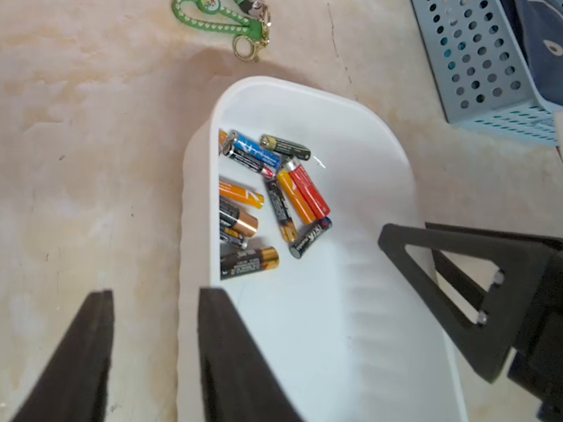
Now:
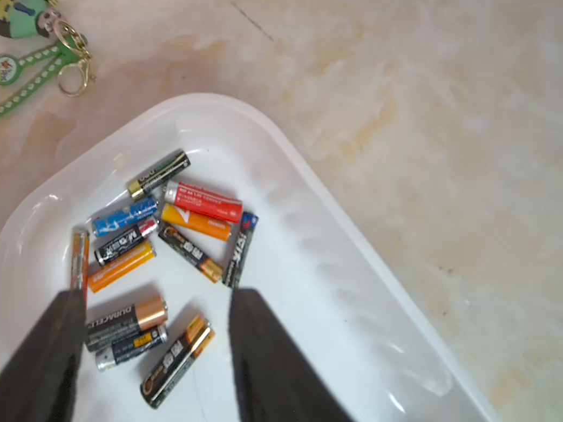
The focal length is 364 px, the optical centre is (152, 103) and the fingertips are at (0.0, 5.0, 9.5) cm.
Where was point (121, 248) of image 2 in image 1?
[243, 165]
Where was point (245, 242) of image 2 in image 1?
[319, 233]
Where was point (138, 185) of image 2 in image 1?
[273, 141]
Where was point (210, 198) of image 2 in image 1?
[313, 191]
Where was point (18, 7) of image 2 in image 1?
out of view
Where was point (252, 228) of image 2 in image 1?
[325, 228]
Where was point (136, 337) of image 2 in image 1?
[227, 227]
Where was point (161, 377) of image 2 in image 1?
[231, 262]
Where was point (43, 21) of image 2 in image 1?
out of view
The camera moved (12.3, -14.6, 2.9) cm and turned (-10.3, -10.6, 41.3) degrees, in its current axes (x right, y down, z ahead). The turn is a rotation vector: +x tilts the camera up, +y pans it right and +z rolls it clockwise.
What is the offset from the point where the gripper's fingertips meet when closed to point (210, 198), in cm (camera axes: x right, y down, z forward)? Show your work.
In image 1: (313, 191)
Lens distortion: small
Without the rotation = (313, 191) rotated by (10.3, 10.6, -41.3) degrees = (394, -32)
Parallax in y = -32 - 198 = -230 px
Pixels from centre = -32 - 103 = -135 px
Depth = (focal length * move down - pixels from centre * move ahead) / parallax = (364 * (-14.6) - (-135) * 2.9) / (-230) = (-5314.4 - (-391.5)) / (-230) = -4922.9 / (-230) = 21.4 cm
Right of the camera ~ 3.4 cm
Down from the camera ~ 5.3 cm
From the fingertips = (right, down, depth) - fingertips = (3.4, 5.3, 21.4) - (0.0, 5.0, 9.5) = (3.4, 0.3, 11.9) cm
Would the fingertips close on that exact spot? no
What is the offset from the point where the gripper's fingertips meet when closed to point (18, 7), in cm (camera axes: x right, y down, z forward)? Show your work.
In image 1: out of view, so can't triangulate
Depth by eye ~ 26.5 cm
Right of the camera ~ -9.8 cm
Down from the camera ~ -6.5 cm
From the fingertips = (right, down, depth) - fingertips = (-9.8, -6.5, 26.5) - (0.0, 5.0, 9.5) = (-9.8, -11.5, 17.0) cm
Would the fingertips close on that exact spot? no
